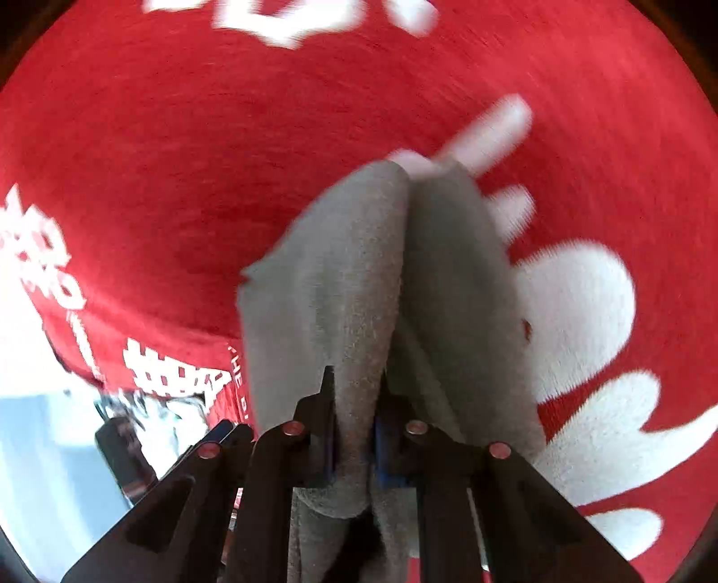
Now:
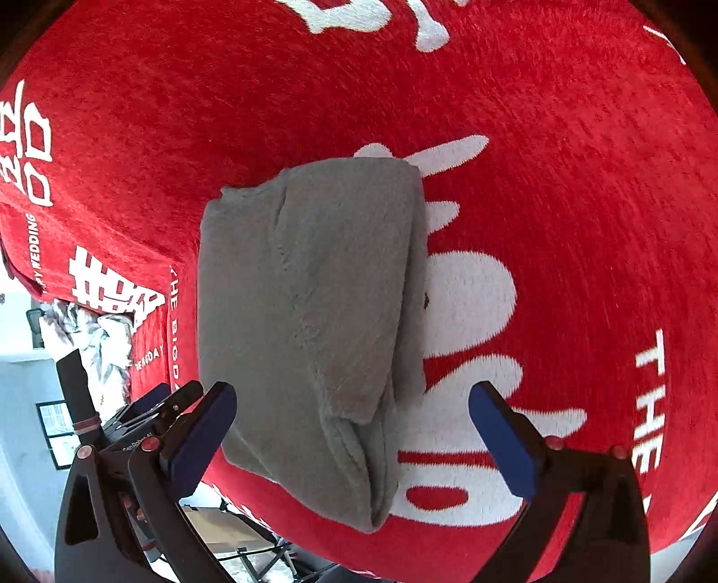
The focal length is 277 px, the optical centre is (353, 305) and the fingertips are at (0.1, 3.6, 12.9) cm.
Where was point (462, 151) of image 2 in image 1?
[506, 128]
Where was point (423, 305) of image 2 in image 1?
[522, 334]
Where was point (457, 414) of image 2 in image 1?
[590, 460]
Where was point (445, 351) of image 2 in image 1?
[564, 388]
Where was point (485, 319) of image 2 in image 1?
[605, 333]
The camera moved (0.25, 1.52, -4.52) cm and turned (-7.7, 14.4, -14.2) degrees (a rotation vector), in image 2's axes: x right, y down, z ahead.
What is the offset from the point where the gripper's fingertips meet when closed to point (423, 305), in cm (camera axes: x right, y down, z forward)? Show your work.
Same point in image 1: (522, 334)
Lens distortion: too large to triangulate
Depth by eye ≈ 17.3 cm
Right of the camera = (x - centre x) × depth / focal length = (423 - 353) × 17.3 / 277 = 4.4 cm
Down from the camera = (y - centre y) × depth / focal length = (305 - 305) × 17.3 / 277 = 0.0 cm
From the fingertips = (right, down, depth) - fingertips = (4.4, 0.0, 17.3) - (0.1, 3.6, 12.9) = (4.3, -3.6, 4.4) cm
Would closing now pinch that exact spot? no
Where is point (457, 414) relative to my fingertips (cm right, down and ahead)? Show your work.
Same point in image 1: (590, 460)
Lens distortion: too large to triangulate
Depth by eye ≈ 16.1 cm
Right of the camera ≈ 6.7 cm
Down from the camera ≈ 7.1 cm
From the fingertips = (right, down, depth) - fingertips = (6.7, 7.1, 16.1) - (0.1, 3.6, 12.9) = (6.6, 3.5, 3.2) cm
Would closing now pinch that exact spot? no
